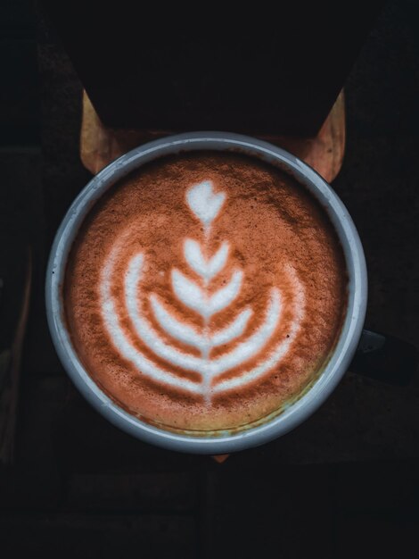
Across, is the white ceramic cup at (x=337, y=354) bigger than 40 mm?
yes

